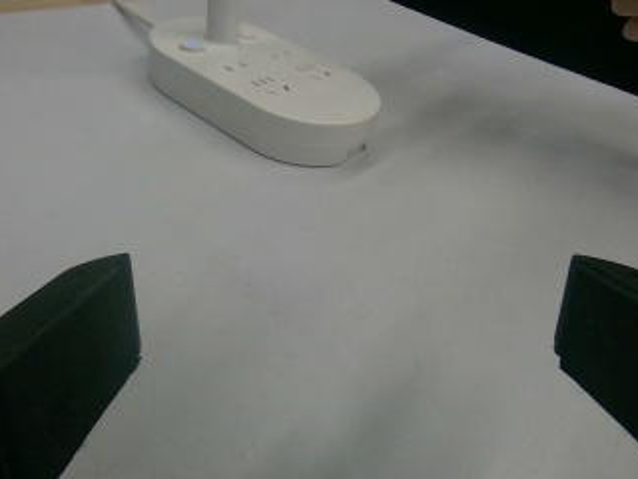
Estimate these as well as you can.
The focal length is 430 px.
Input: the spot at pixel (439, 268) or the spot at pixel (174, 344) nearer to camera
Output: the spot at pixel (174, 344)
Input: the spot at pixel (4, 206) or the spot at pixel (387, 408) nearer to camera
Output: the spot at pixel (387, 408)
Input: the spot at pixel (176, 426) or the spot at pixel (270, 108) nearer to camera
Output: the spot at pixel (176, 426)
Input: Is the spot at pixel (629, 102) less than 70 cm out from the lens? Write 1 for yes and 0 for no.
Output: 1
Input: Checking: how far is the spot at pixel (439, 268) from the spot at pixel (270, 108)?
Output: about 12.9 cm
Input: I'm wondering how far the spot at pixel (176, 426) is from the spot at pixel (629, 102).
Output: about 53.6 cm
